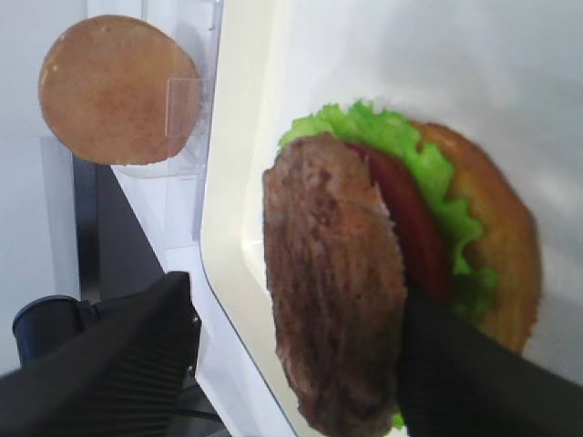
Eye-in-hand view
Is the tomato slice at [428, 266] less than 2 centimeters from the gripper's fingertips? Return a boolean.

false

